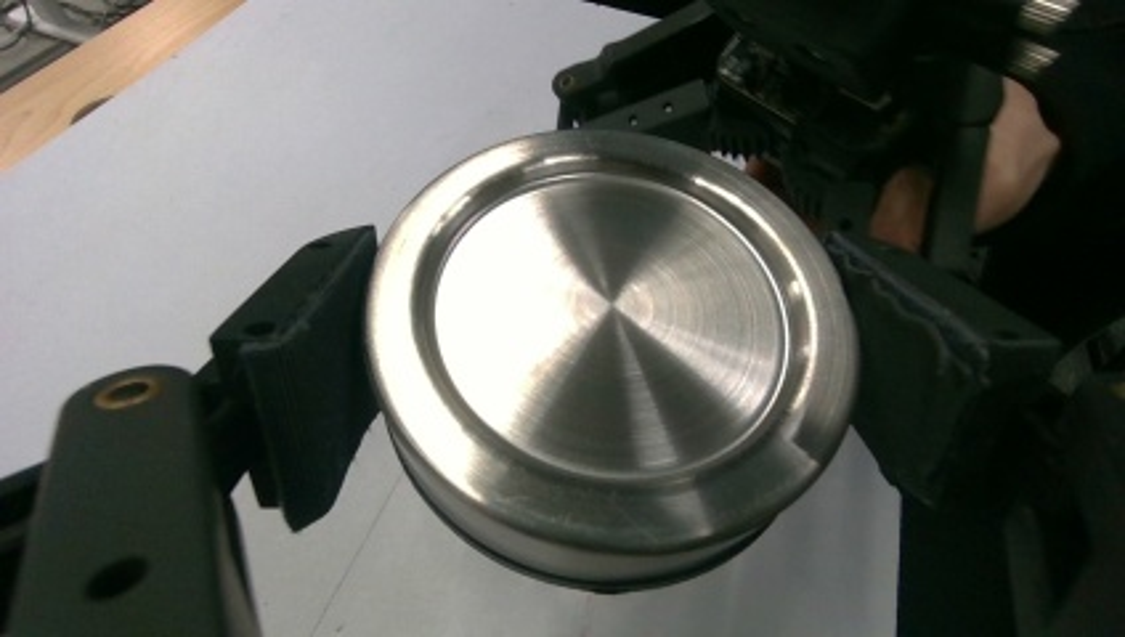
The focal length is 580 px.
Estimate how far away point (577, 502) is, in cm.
7.2
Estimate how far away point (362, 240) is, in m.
0.096
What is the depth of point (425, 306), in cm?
8.6
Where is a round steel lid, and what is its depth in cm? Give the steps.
Position in the image: (611, 335)
Edge pixels: (397, 440), (824, 257)
Span in the image = √((824 - 397)² + (440 - 257)²) = 465 px
Actual span ≈ 7.1 cm
Depth = focal length · actual span / span in the image = 580 · 7.1 / 465 = 8.9 cm
